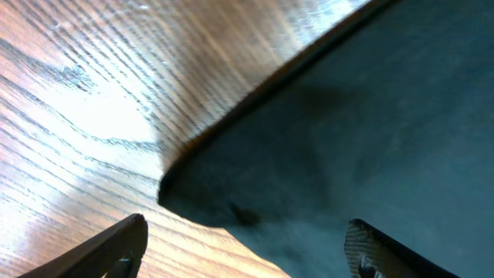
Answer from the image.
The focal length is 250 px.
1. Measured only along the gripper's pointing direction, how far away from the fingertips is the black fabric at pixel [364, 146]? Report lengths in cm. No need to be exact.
About 2 cm.
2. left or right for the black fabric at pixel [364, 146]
Right.
